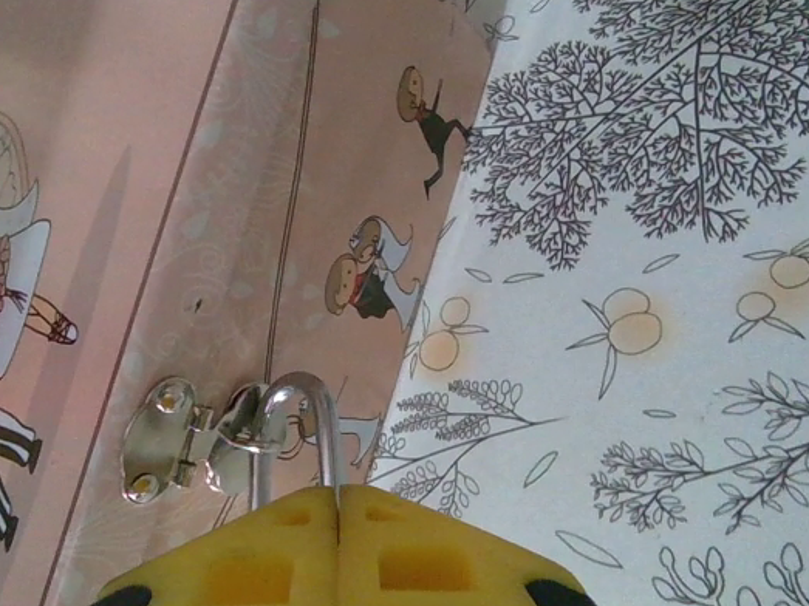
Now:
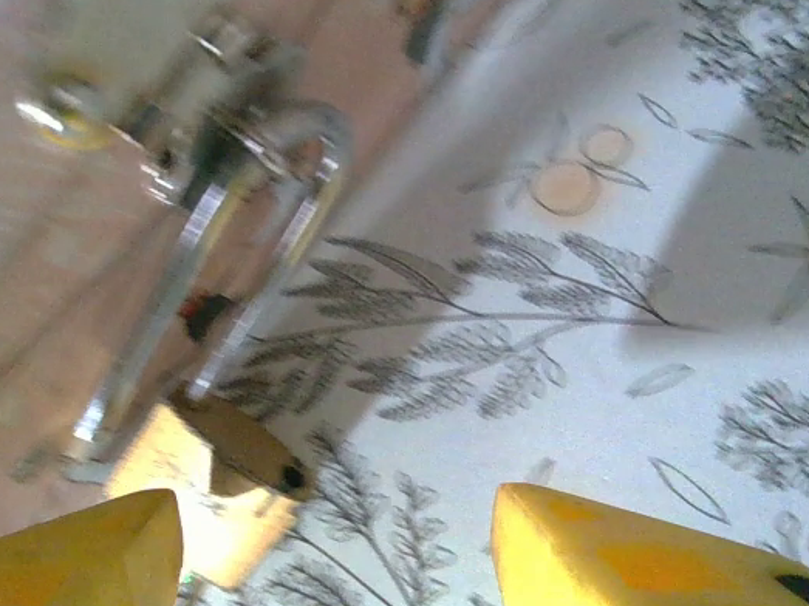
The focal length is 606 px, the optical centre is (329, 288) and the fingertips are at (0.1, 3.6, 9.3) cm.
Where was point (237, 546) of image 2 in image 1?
out of view
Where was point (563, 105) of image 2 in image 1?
[423, 295]
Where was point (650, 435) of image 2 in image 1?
[547, 512]
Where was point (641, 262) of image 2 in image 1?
[500, 384]
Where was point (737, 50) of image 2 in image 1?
[511, 212]
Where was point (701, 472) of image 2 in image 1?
[590, 531]
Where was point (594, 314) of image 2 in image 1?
[482, 434]
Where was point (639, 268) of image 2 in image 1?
[500, 389]
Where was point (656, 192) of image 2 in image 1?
[494, 331]
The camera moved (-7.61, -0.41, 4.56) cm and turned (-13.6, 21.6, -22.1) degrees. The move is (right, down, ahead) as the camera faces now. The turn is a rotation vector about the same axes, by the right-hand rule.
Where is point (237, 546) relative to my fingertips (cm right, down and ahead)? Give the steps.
In image 1: out of view, so can't triangulate
Estimated depth ≈ 10.6 cm
Right of the camera = (x − centre x) × depth / focal length = (237 − 329) × 10.6 / 606 = -1.6 cm
Down from the camera = (y − centre y) × depth / focal length = (546 − 288) × 10.6 / 606 = 4.5 cm
Offset = (right, down, depth) − fingertips = (-1.6, 4.5, 10.6) − (0.1, 3.6, 9.3) = (-1.7, 0.9, 1.3) cm
Between the fingers? maybe
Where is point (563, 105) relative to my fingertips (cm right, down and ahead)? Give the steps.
In image 1: (423, 295)
Lens distortion: small
Without the rotation = (423, 295) rotated by (13.6, -21.6, 22.1) degrees = (215, 141)
Disparity in x = 215 − 563 = -348 px
Pixels from centre = 215 − 329 = -114 px
Depth = (focal length × move right − pixels from centre × move ahead) / disparity = (606 × (-7.61) − (-114) × 4.56) / (-348) = (-4611.66 − (-519.84)) / (-348) = -4091.82 / (-348) = 11.8 cm
Right of the camera = (x − centre x) × depth / focal length = (563 − 329) × 11.8 / 606 = 4.6 cm
Down from the camera = (y − centre y) × depth / focal length = (105 − 288) × 11.8 / 606 = -3.6 cm
Offset = (right, down, depth) − fingertips = (4.6, -3.6, 11.8) − (0.1, 3.6, 9.3) = (4.5, -7.2, 2.5) cm
Between the fingers? no
